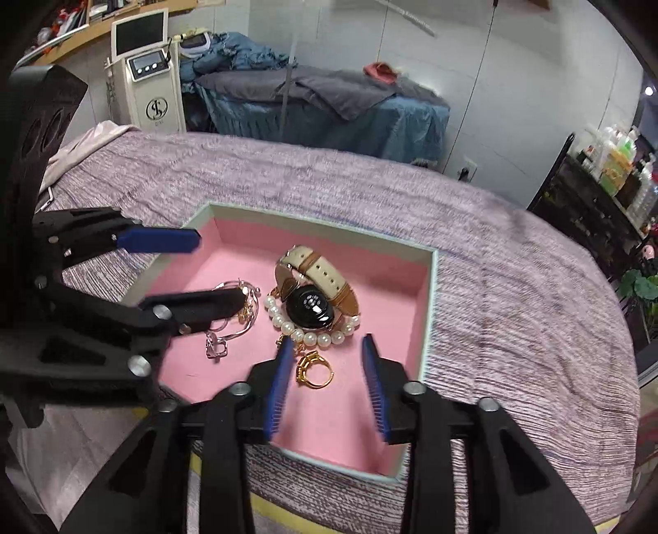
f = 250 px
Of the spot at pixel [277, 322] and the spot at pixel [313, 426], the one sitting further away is the spot at pixel [277, 322].
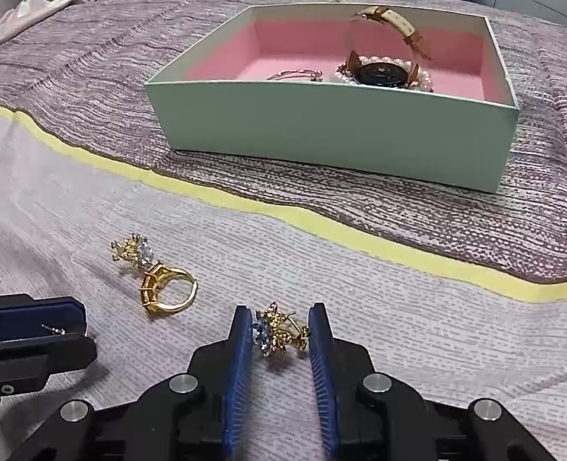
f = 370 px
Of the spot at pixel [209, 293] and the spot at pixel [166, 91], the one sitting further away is the spot at pixel [166, 91].
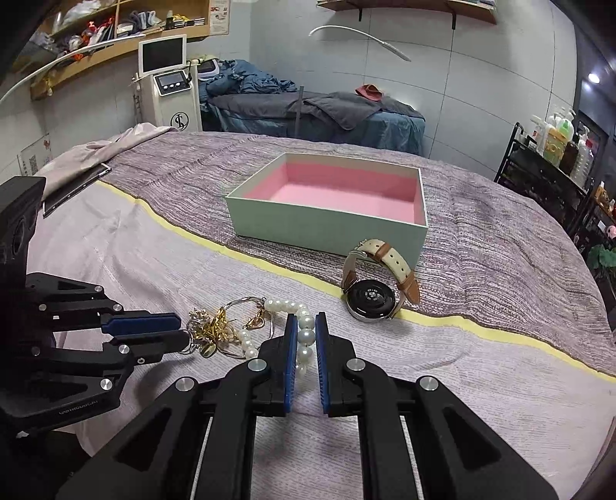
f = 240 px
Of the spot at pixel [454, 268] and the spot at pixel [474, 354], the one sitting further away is the spot at pixel [454, 268].
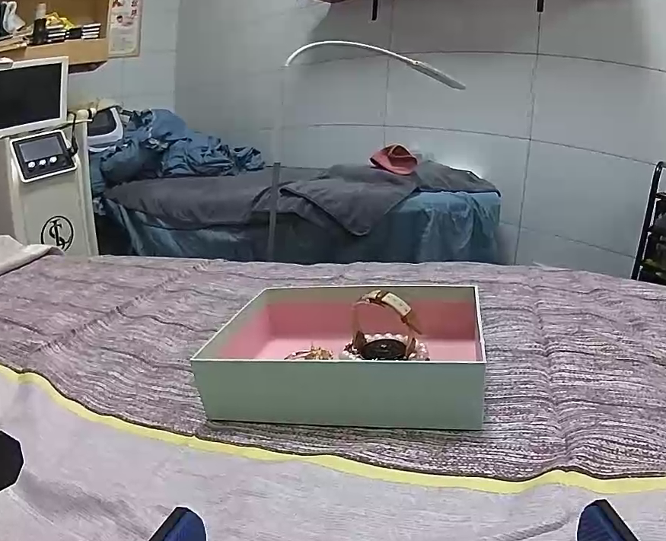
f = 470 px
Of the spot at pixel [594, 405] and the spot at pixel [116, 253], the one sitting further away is the spot at pixel [116, 253].
